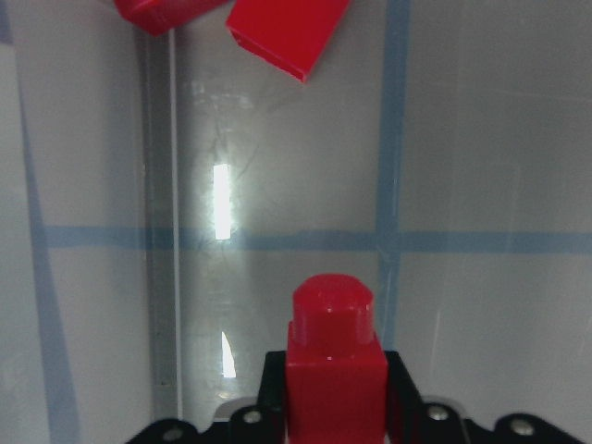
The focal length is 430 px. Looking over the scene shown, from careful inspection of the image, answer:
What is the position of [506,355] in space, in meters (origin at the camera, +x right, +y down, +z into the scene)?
(0.100, 0.063, 0.205)

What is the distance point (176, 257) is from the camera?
0.193 metres

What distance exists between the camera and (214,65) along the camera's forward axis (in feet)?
0.576

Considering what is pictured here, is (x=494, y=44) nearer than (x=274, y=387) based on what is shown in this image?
No

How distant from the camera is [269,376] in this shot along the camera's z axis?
13.8cm

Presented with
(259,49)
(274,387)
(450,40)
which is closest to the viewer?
(274,387)

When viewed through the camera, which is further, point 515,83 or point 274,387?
point 515,83

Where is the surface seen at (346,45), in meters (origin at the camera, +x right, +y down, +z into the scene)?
(0.020, -0.073, 0.175)

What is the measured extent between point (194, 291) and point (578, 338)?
0.600ft

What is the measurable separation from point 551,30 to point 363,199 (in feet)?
0.334

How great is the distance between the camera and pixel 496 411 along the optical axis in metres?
0.211

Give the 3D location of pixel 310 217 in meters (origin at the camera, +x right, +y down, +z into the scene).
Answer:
(0.005, -0.003, 0.190)

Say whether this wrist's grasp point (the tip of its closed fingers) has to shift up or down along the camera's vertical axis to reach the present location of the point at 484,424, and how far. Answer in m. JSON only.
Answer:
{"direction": "down", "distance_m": 0.042}

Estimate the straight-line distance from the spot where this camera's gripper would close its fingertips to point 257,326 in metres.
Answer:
0.052

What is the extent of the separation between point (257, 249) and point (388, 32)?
0.348ft

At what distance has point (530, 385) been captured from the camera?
0.209 m

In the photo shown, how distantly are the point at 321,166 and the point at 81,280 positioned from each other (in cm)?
11.9

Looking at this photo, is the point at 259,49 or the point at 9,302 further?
the point at 9,302

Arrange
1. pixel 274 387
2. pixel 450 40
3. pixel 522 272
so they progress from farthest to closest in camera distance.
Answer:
1. pixel 522 272
2. pixel 450 40
3. pixel 274 387

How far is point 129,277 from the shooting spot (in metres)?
0.193

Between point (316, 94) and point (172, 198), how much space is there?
7.6 centimetres

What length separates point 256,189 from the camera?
187mm

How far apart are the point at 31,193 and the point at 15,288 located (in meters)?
0.044

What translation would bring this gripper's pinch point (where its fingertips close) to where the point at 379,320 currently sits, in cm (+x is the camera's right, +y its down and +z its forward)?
(2.6, -1.2, 4.1)

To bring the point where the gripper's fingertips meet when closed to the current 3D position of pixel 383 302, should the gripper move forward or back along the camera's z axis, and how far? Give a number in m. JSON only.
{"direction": "forward", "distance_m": 0.039}

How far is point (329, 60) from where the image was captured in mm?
176

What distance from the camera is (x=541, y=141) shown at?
7.24 inches
